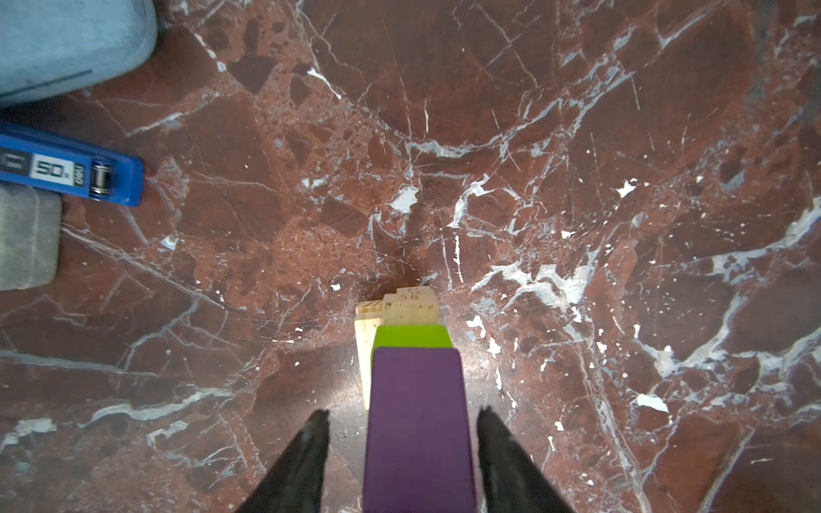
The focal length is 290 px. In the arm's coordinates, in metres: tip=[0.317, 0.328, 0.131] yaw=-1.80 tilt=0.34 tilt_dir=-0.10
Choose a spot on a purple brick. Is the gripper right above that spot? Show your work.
Purple brick: pixel (417, 435)
Spot straight below the gripper: (396, 423)
Gap right in the picture ~ 0.006 m
Gap up in the picture ~ 0.006 m (measured parallel to the ground, though from here the point appears below the landing spot)
Picture right, in the arm's axes = (cos(yaw), sin(yaw)) = (cos(-1.80), sin(-1.80)) = (-0.227, -0.974)
Picture up, in the arm's axes = (-sin(yaw), cos(yaw)) = (0.974, -0.227)
Move = gap right * picture right + gap up * picture up = 0.006 * (-0.227, -0.974) + 0.006 * (0.974, -0.227) = (0.004, -0.007) m
Target = tip + move = (0.317, 0.328) + (0.004, -0.007) = (0.321, 0.321) m
Distance to move = sqrt(0.004**2 + (-0.007)**2) = 0.008 m
Lined up (within 0.02 m)? 0.008 < 0.02, so yes
